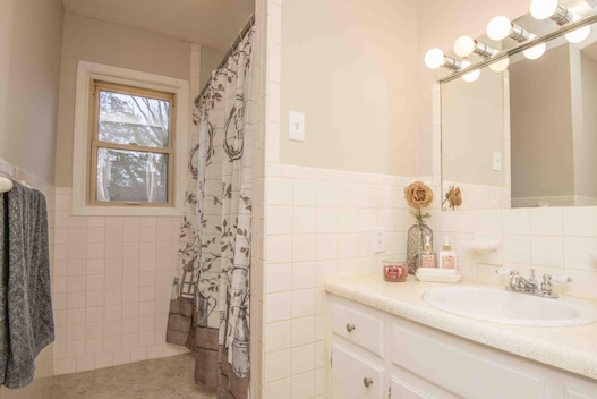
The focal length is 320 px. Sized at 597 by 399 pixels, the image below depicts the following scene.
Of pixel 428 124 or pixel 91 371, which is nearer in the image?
pixel 428 124

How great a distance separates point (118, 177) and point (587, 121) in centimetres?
294

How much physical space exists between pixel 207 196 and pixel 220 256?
414 millimetres

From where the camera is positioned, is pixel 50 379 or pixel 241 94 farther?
pixel 50 379

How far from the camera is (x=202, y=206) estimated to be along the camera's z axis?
217 cm

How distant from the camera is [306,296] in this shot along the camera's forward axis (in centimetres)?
130

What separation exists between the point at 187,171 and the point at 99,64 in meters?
1.00

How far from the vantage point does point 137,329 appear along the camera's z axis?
256cm

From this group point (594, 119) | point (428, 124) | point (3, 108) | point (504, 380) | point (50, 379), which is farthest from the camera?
point (50, 379)

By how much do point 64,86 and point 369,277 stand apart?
8.44 feet

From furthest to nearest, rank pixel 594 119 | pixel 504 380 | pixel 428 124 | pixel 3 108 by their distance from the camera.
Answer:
pixel 428 124 > pixel 3 108 > pixel 594 119 > pixel 504 380

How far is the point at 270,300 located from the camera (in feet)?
4.04

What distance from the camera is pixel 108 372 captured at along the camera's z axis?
236 cm

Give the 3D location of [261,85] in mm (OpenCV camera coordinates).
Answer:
(-148, -466, 1335)

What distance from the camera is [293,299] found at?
1273 mm

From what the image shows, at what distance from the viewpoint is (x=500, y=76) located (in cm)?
134

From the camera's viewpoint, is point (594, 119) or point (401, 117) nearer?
point (594, 119)

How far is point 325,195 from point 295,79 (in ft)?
1.64

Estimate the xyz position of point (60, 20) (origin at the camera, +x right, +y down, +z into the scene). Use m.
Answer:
(-1.65, -1.24, 2.40)

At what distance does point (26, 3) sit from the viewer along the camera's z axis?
154cm

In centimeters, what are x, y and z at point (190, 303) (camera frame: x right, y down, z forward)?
(-81, 80, 246)

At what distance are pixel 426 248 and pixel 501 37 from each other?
0.92 m

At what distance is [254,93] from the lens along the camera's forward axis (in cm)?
145
